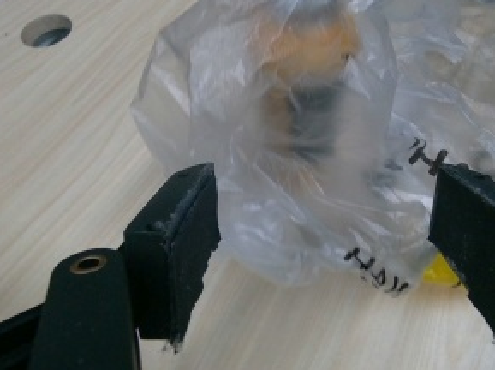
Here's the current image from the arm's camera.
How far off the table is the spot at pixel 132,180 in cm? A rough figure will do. Approximately 0 cm
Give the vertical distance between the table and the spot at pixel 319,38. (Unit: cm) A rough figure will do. Approximately 14 cm
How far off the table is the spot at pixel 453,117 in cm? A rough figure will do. Approximately 2 cm
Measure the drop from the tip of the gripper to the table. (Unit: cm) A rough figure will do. Approximately 15 cm
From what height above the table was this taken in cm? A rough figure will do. Approximately 25 cm
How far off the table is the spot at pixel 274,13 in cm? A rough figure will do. Approximately 15 cm
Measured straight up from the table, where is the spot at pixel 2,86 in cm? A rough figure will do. Approximately 0 cm
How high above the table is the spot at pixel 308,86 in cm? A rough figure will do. Approximately 12 cm
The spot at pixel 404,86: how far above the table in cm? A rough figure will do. Approximately 3 cm
